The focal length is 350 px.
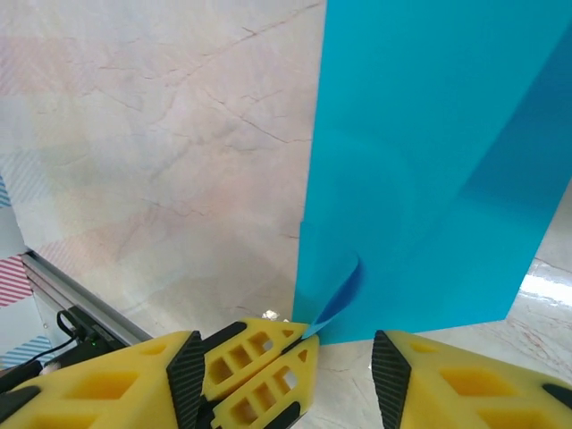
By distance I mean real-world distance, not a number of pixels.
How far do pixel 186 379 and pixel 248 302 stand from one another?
0.15m

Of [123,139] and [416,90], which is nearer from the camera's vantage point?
[416,90]

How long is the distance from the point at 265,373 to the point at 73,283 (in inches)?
15.96

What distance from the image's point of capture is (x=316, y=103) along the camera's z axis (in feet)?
0.50

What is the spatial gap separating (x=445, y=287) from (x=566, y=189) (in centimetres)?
5.5

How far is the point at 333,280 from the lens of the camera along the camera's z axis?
0.18 meters

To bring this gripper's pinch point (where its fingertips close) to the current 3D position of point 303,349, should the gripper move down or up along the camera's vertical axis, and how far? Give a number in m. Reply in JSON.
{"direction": "down", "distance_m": 0.032}

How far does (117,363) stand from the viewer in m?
0.07

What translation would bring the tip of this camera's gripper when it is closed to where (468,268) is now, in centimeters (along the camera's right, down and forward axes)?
(6.9, -1.5, 3.9)

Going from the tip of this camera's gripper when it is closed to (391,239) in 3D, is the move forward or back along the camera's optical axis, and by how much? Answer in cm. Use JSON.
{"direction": "forward", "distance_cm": 5.6}

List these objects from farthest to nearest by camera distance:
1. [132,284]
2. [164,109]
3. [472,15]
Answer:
1. [132,284]
2. [164,109]
3. [472,15]

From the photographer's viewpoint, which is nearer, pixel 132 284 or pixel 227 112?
pixel 227 112

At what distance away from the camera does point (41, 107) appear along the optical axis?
34.7 centimetres

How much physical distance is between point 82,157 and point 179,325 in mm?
177

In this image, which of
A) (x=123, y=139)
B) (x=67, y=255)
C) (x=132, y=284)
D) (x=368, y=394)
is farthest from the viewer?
(x=67, y=255)

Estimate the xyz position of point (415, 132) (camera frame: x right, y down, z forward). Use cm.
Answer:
(4.9, -3.1, 12.9)

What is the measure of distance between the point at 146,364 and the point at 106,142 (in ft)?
0.84

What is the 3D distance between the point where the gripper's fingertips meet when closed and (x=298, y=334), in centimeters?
9.0

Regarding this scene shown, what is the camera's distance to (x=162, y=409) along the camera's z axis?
2.59 inches

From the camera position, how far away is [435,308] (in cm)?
14.6

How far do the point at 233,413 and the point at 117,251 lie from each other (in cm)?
23.6

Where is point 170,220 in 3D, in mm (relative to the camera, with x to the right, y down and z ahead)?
(-82, 3, 258)

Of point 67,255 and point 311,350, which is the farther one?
point 67,255

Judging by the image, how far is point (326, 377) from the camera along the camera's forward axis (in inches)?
8.00

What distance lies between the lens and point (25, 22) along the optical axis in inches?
12.12

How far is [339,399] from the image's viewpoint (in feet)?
0.67

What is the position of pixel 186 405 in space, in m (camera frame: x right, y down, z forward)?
(-0.022, 0.043, 0.080)
